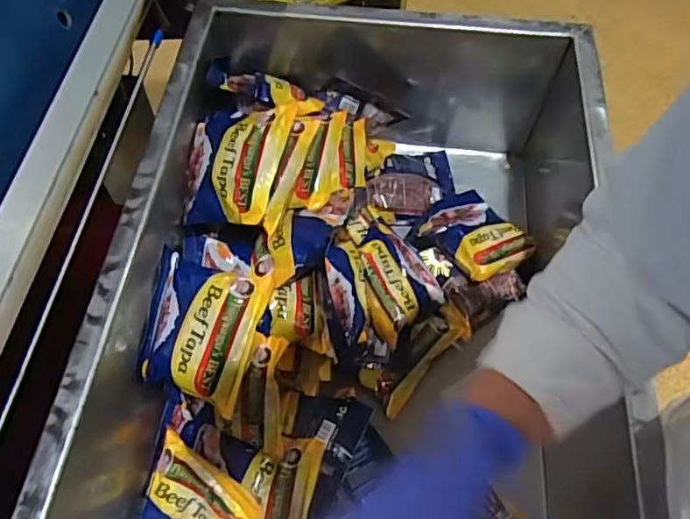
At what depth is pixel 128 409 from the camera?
64.5 cm

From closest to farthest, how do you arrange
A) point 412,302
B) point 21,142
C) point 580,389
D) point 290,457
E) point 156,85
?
point 580,389, point 21,142, point 290,457, point 412,302, point 156,85

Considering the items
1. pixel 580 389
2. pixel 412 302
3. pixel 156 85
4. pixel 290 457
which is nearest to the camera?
pixel 580 389

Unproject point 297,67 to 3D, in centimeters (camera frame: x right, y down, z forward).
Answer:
(-6.9, -27.8, 81.9)

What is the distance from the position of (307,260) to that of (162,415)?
27.3 centimetres

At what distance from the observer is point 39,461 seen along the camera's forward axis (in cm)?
45.4

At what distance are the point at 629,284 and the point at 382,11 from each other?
53.5 cm

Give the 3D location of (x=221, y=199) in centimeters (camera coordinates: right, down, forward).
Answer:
(-14.0, -6.8, 63.7)

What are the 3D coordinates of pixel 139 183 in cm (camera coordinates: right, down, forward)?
(-21.6, -8.0, 59.3)

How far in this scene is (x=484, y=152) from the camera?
915 millimetres

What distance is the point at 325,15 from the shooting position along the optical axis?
735 millimetres

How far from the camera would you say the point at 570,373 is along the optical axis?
1.042 feet

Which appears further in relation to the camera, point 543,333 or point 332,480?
point 332,480

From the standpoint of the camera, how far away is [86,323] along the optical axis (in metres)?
0.512

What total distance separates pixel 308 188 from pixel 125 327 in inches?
10.09

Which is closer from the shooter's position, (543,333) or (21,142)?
(543,333)

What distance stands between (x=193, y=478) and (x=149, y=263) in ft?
0.780

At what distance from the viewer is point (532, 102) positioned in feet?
2.903

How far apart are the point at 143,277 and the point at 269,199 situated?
6.45 inches

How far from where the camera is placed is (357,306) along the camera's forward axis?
0.655 metres

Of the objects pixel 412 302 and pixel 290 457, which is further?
pixel 412 302

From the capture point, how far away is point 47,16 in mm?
497

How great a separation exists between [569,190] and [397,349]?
0.423 m
